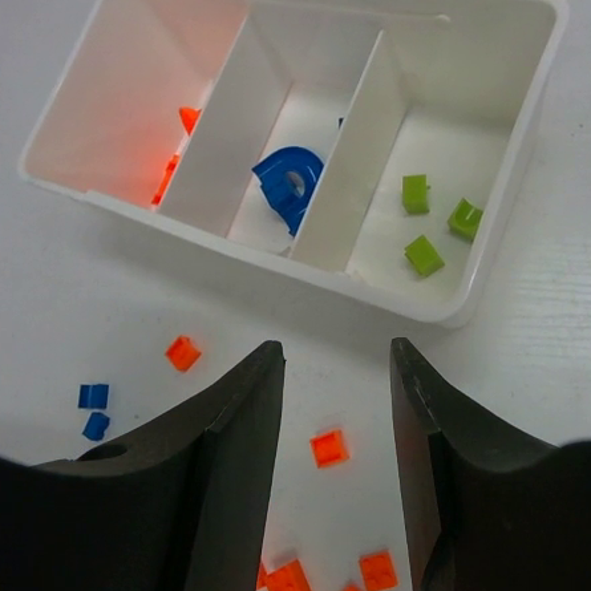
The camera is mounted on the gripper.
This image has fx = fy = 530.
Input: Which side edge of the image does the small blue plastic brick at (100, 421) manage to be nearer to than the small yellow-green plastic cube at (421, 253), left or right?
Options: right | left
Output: left
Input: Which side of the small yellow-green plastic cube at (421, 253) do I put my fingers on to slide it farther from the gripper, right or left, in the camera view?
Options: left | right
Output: left
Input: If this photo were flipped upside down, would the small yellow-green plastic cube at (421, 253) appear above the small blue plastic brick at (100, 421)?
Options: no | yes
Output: no
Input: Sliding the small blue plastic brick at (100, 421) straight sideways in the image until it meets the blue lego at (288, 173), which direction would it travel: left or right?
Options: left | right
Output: right
